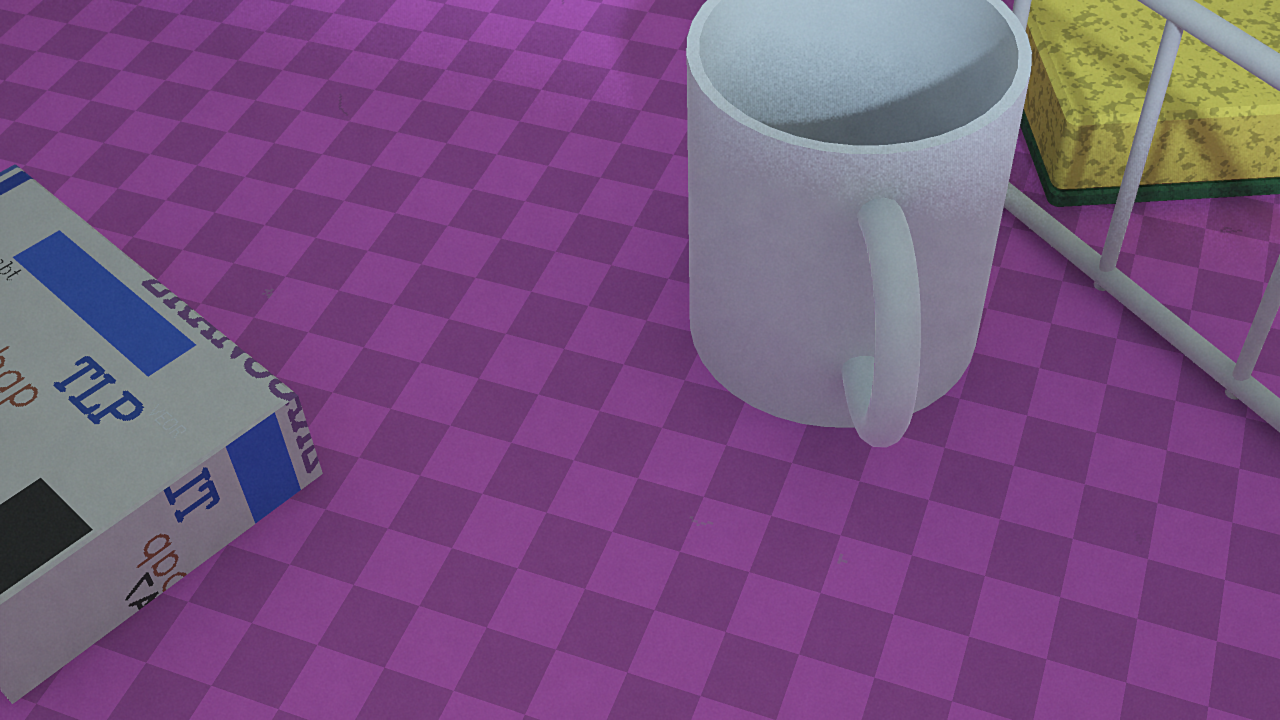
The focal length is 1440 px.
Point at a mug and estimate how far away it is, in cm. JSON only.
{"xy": [835, 200], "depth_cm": 32.3}
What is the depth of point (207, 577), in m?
0.354
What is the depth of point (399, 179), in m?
0.454
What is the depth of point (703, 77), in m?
0.332
